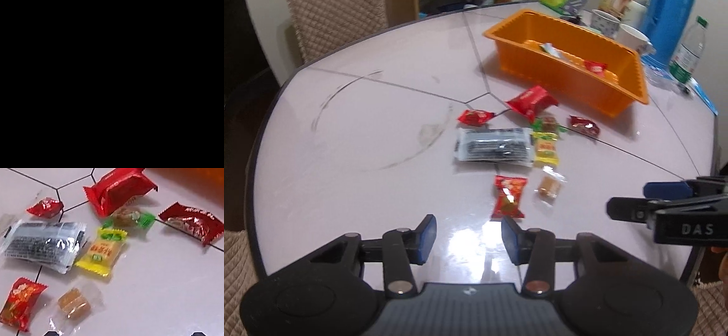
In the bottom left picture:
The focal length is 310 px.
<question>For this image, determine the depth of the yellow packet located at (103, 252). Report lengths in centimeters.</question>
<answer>25.8 centimeters</answer>
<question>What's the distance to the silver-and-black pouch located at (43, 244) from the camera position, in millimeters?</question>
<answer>267 millimeters</answer>
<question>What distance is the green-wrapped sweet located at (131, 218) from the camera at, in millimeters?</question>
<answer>267 millimeters</answer>
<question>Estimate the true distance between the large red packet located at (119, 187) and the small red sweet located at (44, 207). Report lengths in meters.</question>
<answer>0.081 meters</answer>
